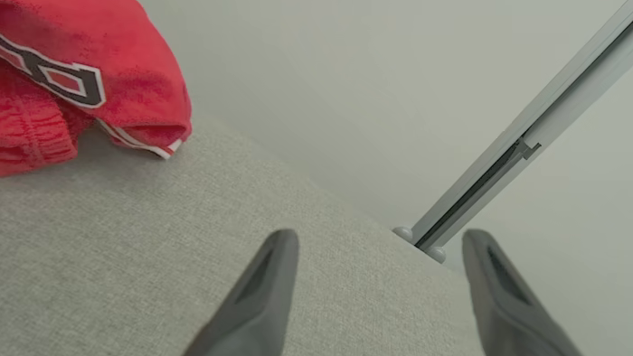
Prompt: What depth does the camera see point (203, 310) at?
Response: 251 mm.

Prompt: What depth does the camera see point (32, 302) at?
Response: 211 mm.

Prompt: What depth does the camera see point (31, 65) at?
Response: 233 mm.

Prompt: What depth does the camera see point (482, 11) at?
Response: 620 mm.

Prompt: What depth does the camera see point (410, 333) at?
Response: 331 mm.

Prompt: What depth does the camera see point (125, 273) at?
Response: 246 mm.

